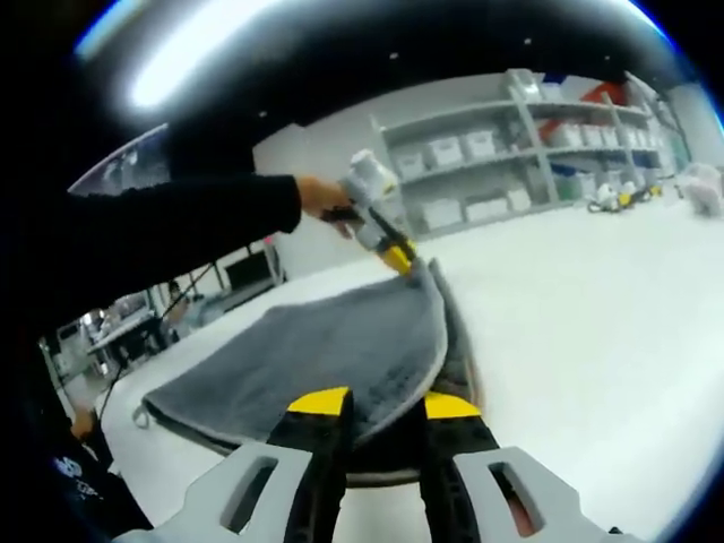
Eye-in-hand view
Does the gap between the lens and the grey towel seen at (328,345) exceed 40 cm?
no

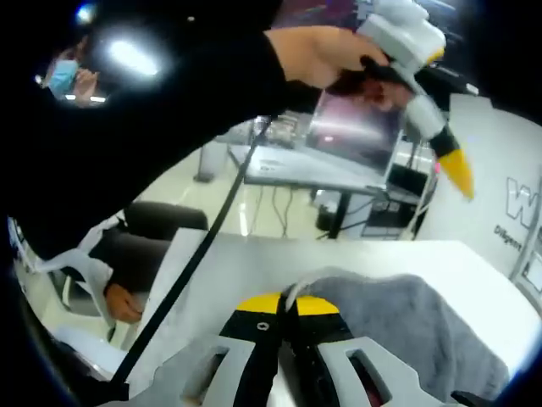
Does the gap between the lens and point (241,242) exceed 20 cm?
yes

